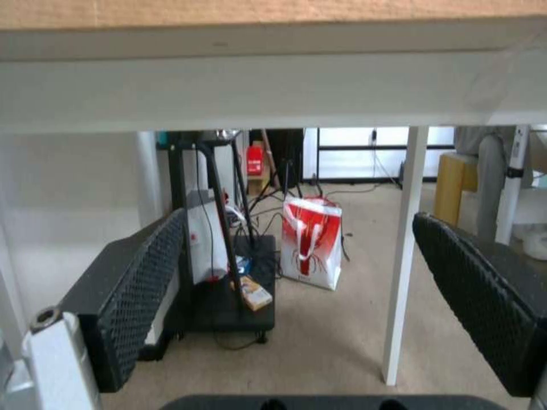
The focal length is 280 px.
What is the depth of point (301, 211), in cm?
135.3
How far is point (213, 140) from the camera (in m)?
0.979
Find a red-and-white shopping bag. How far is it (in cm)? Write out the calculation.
Location: (312, 220)
Edge pixels: (281, 241), (340, 244)
Size in the image = sqrt((340 - 281)^2 + (244 - 241)^2) = 59 px
Physical size: about 29.0 cm
Depth = focal length * physical size / size in the image = 280 * 29.0 / 59 = 137.6 cm
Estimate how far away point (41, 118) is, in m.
0.243
